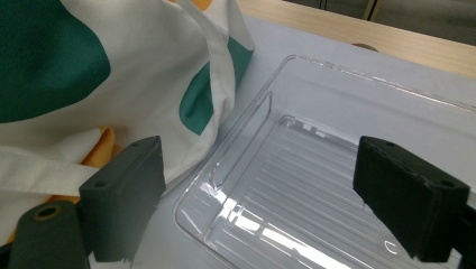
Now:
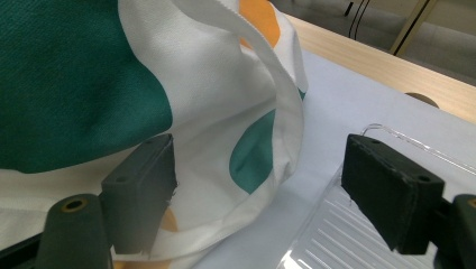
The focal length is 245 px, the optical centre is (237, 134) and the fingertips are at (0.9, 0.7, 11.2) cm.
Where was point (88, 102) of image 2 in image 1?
[28, 49]
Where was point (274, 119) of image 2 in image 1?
[210, 64]
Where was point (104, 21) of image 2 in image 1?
out of view
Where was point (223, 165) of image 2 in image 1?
[174, 113]
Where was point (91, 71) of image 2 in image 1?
[26, 20]
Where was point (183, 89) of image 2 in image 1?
[114, 35]
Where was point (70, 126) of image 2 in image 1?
[16, 69]
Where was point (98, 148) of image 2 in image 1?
[46, 91]
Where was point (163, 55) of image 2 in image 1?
[94, 9]
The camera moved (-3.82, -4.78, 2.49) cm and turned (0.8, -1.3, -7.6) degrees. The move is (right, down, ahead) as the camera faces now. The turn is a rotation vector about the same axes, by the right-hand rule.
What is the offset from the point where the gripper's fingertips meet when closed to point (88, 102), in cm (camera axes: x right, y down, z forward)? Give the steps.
Match in image 1: (28, 49)
Lens distortion: small
Corrected for the turn = (28, 49) rotated by (-0.8, 1.3, 7.6) degrees = (51, 28)
Parallax in y = 28 − 102 = -74 px
Pixels from centre = 28 − 134 = -106 px
Depth = (focal length × move down − pixels from centre × move ahead) / parallax = (245 × (-4.78) − (-106) × 2.49) / (-74) = (-1171.1 − (-263.94)) / (-74) = -907.16 / (-74) = 12.3 cm
Right of the camera = (x − centre x) × depth / focal length = (88 − 237) × 12.3 / 245 = -7.5 cm
Down from the camera = (y − centre y) × depth / focal length = (102 − 134) × 12.3 / 245 = -1.6 cm
From the fingertips = (right, down, depth) − fingertips = (-7.5, -1.6, 12.3) − (0.9, 0.7, 11.2) = (-8.4, -2.3, 1.1) cm
If I closed now, would that point be between the fingertips? no
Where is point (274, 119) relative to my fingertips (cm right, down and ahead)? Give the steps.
Match in image 1: (210, 64)
Lens distortion: small
Corrected for the turn = (210, 64) rotated by (-0.8, 1.3, 7.6) degrees = (225, 65)
Parallax in y = 65 − 119 = -54 px
Pixels from centre = 65 − 134 = -69 px
Depth = (focal length × move down − pixels from centre × move ahead) / parallax = (245 × (-4.78) − (-69) × 2.49) / (-54) = (-1171.1 − (-171.81)) / (-54) = -999.29 / (-54) = 18.5 cm
Right of the camera = (x − centre x) × depth / focal length = (274 − 237) × 18.5 / 245 = 2.8 cm
Down from the camera = (y − centre y) × depth / focal length = (119 − 134) × 18.5 / 245 = -1.1 cm
From the fingertips = (right, down, depth) − fingertips = (2.8, -1.1, 18.5) − (0.9, 0.7, 11.2) = (1.9, -1.8, 7.3) cm
If I closed now, would that point be between the fingertips? no
